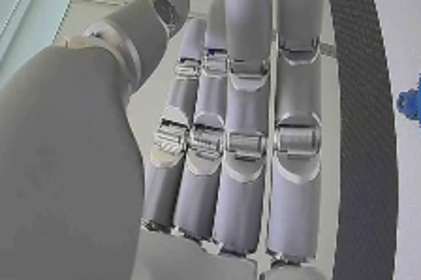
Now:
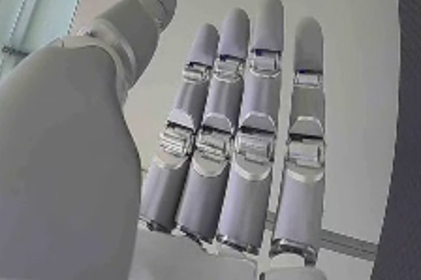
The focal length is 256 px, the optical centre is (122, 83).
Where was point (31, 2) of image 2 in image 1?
out of view
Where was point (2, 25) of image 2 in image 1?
out of view
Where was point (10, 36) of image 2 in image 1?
out of view
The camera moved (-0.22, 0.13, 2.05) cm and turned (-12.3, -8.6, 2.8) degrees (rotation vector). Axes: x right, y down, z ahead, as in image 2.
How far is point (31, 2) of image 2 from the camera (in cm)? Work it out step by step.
In image 1: out of view, so can't triangulate
Depth by eye ≈ 176.4 cm
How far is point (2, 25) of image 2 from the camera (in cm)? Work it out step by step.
In image 1: out of view, so can't triangulate
Depth by eye ≈ 164.3 cm
